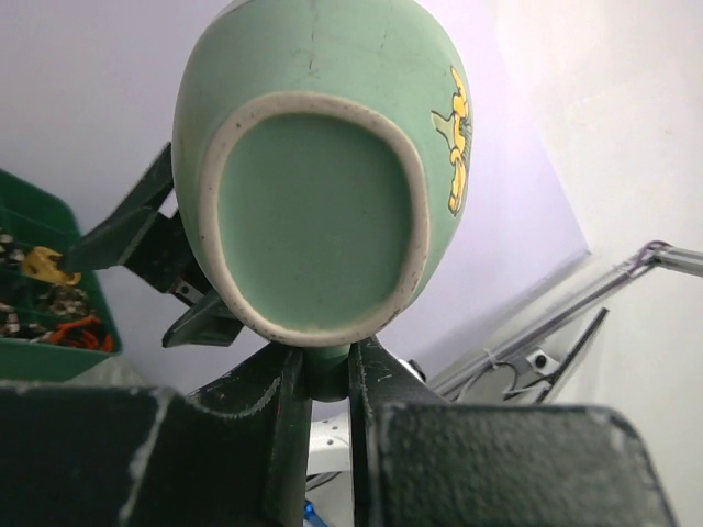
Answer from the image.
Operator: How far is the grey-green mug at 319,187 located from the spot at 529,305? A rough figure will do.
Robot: Taking depth into account, the grey-green mug at 319,187 and the spot at 529,305 are 36 inches apart.
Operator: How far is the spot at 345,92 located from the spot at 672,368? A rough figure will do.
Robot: Taking depth into account, the spot at 345,92 and the spot at 672,368 are 47 inches apart.
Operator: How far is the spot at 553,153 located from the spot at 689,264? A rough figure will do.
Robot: Taking depth into account, the spot at 553,153 and the spot at 689,264 are 12 inches apart.
